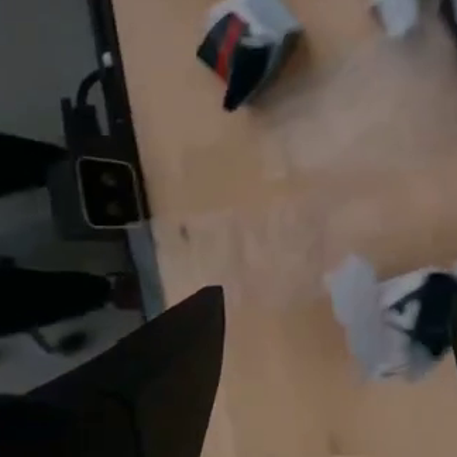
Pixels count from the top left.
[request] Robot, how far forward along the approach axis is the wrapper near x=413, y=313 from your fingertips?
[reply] 76 mm ahead.
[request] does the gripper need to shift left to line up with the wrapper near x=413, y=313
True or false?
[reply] false
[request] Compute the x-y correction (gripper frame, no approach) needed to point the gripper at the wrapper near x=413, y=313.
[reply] It's 42 mm to the right and 45 mm down in the gripper's frame.
